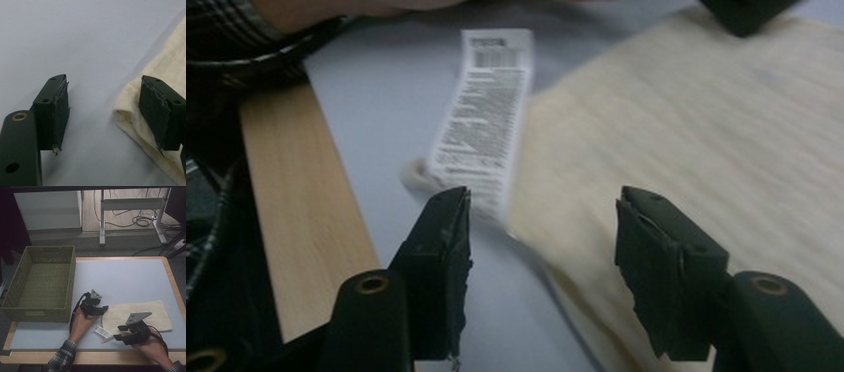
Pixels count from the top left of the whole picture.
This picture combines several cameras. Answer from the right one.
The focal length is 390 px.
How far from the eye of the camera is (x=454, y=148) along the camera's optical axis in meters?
0.162

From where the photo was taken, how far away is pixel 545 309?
124 millimetres

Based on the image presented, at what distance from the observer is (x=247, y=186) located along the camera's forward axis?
255mm

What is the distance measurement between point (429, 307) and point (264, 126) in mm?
193

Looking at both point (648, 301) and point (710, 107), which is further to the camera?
point (710, 107)

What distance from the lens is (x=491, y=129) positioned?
163 mm

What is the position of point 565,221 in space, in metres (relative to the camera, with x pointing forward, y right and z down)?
(0.138, 0.018, 0.013)

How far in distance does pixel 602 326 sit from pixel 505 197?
0.057 metres

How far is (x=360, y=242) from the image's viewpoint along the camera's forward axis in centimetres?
16.5

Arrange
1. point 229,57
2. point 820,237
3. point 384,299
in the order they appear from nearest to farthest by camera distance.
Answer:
point 384,299
point 820,237
point 229,57

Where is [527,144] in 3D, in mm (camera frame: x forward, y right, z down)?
(157, 5, -17)

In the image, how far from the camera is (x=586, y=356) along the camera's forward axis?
116 mm

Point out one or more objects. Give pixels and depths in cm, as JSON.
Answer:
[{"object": "label", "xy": [486, 115], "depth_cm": 16.8}]

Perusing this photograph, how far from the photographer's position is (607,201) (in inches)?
5.48

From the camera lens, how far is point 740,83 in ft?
0.508

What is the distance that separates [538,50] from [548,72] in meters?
0.015

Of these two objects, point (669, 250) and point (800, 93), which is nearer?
point (669, 250)

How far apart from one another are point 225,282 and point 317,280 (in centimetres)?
11.0
